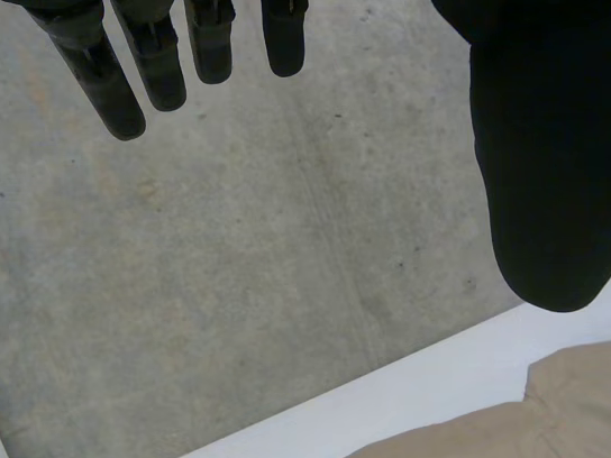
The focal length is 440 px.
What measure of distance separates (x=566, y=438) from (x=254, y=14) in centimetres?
68.0

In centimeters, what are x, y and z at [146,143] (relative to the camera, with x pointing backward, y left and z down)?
(-66.4, 24.1, -13.0)

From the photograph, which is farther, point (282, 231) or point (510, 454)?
point (282, 231)

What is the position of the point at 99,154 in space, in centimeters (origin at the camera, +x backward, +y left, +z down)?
(-65.0, 30.7, -11.1)

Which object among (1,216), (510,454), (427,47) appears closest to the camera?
(510,454)

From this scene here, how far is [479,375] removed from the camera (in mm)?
620

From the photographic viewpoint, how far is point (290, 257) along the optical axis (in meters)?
0.715

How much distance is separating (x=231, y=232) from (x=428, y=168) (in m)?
0.353

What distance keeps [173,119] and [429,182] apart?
435 mm

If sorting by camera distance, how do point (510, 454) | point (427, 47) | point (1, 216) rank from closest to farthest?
point (510, 454)
point (1, 216)
point (427, 47)

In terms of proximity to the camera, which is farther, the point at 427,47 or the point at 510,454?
the point at 427,47

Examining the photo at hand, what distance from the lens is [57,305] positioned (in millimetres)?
641

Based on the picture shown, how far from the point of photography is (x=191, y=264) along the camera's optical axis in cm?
68.2

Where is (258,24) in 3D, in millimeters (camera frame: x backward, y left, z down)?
(-698, 74, -325)

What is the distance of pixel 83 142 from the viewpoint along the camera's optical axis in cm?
64.4

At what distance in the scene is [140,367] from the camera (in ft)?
2.190

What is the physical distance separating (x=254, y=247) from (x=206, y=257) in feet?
0.253

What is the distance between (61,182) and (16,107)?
0.122m

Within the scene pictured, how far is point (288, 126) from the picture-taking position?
0.711 metres

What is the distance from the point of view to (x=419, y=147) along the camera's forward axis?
2.497 ft

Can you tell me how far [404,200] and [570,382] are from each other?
406 mm

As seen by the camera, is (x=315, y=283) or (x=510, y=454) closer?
(x=510, y=454)

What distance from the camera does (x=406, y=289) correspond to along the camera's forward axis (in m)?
0.761
